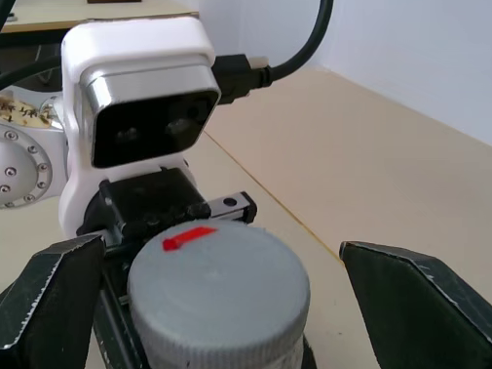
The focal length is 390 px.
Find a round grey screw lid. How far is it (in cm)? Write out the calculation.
Position in the image: (218, 285)
Edges: (130, 297), (309, 297)
Span in the image = 309 − 130 = 179 px
True span ≈ 4.6 cm
Depth = focal length × true span / span in the image = 390 × 4.6 / 179 = 10.0 cm
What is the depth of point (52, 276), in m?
0.07
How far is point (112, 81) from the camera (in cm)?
10.8
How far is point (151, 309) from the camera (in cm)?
9.3
